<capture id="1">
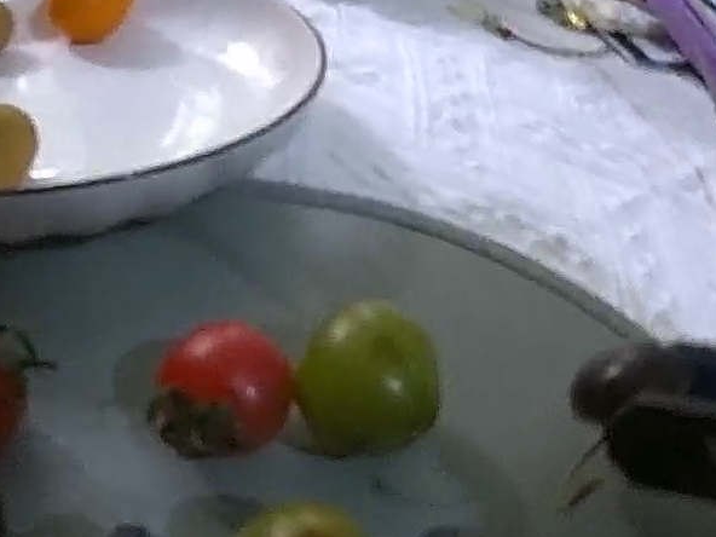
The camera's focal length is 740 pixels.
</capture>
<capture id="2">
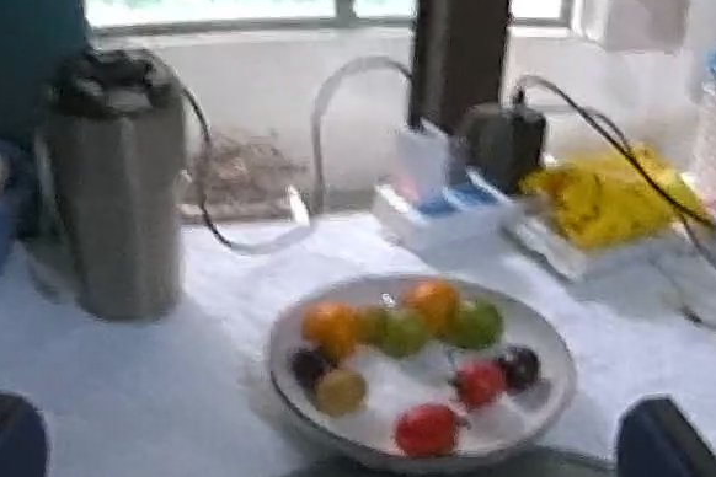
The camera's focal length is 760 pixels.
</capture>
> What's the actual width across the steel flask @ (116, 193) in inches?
My estimate is 3.4 inches.
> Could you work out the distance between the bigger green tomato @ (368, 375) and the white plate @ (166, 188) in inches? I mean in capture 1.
I get 2.8 inches.
